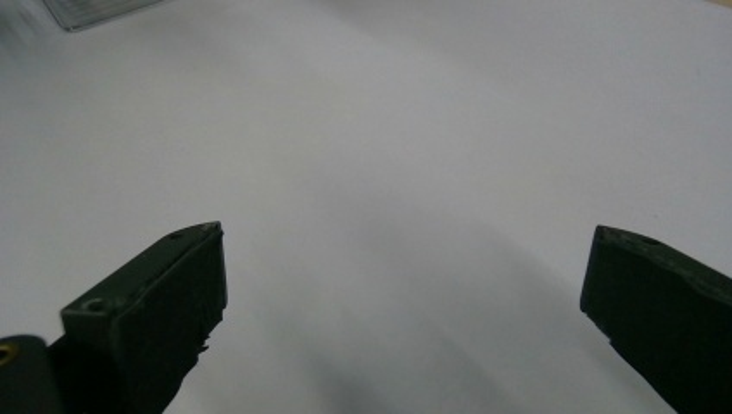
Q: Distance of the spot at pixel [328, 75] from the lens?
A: The depth is 22.9 cm.
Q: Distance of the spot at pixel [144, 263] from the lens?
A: The depth is 7.0 cm.
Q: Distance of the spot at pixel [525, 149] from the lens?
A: The depth is 18.8 cm.
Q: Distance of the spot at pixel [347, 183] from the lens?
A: The depth is 17.6 cm.
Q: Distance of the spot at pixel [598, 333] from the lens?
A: The depth is 13.2 cm.
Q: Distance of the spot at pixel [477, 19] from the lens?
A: The depth is 26.8 cm.
